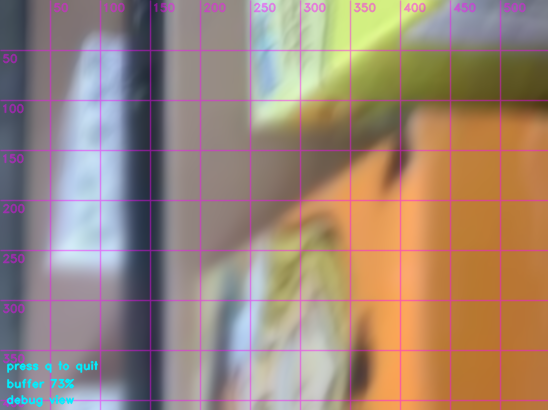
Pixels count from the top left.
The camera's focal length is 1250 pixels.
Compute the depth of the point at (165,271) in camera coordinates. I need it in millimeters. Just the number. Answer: 274
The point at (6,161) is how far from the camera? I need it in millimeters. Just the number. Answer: 990
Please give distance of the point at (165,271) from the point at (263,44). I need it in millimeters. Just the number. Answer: 54
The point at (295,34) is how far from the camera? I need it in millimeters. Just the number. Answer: 241
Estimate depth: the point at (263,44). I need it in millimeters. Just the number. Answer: 259
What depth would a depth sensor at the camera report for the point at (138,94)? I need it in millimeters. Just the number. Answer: 288
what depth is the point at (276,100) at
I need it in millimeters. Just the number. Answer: 255
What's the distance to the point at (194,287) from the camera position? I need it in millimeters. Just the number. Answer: 262
